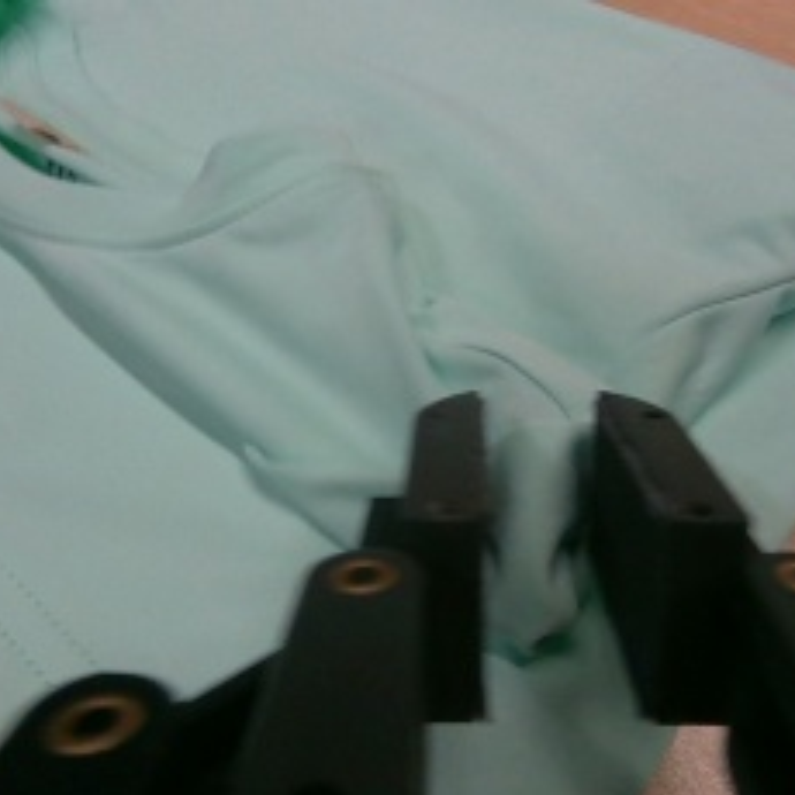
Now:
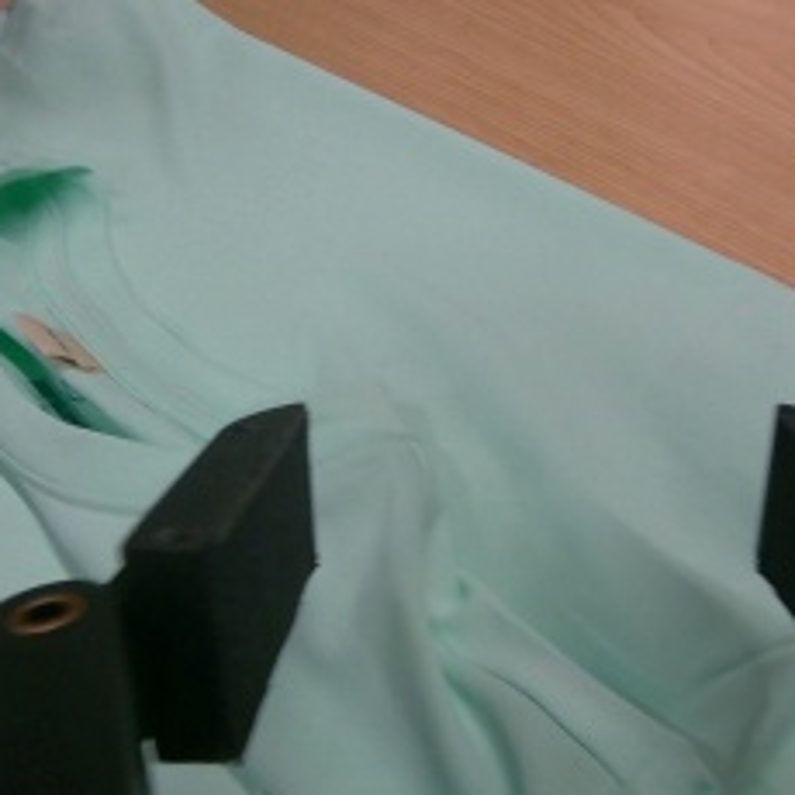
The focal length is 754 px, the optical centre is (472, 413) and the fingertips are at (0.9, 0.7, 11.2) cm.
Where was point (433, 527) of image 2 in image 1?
[401, 247]
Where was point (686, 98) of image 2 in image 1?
out of view
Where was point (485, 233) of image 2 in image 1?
[440, 25]
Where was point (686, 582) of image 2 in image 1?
[634, 266]
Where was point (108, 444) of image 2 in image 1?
[91, 193]
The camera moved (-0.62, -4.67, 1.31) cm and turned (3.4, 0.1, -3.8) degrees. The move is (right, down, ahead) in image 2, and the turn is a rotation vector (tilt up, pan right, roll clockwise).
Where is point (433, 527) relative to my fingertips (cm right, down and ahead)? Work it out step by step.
Same point in image 1: (401, 247)
Lens distortion: small
Without the rotation = (401, 247) rotated by (-3.4, -0.1, 3.8) degrees = (410, 289)
Parallax in y = 289 - 527 = -238 px
Pixels from centre = 289 - 413 = -124 px
Depth = (focal length * move down - pixels from centre * move ahead) / parallax = (754 * (-4.67) - (-124) * 1.31) / (-238) = (-3521.18 - (-162.44)) / (-238) = -3358.74 / (-238) = 14.1 cm
Right of the camera = (x - centre x) * depth / focal length = (433 - 472) * 14.1 / 754 = -0.7 cm
Down from the camera = (y - centre y) * depth / focal length = (527 - 413) * 14.1 / 754 = 2.1 cm
From the fingertips = (right, down, depth) - fingertips = (-0.7, 2.1, 14.1) - (0.9, 0.7, 11.2) = (-1.6, 1.4, 2.9) cm
Would the fingertips close on that exact spot? no
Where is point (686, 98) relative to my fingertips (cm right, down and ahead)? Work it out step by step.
Same point in image 1: out of view, so can't triangulate
Estimated depth ~ 22.7 cm
Right of the camera = (x - centre x) * depth / focal length = (686 - 472) * 22.7 / 754 = 6.4 cm
Down from the camera = (y - centre y) * depth / focal length = (98 - 413) * 22.7 / 754 = -9.5 cm
From the fingertips = (right, down, depth) - fingertips = (6.4, -9.5, 22.7) - (0.9, 0.7, 11.2) = (5.5, -10.2, 11.5) cm
Would the fingertips close on that exact spot? no
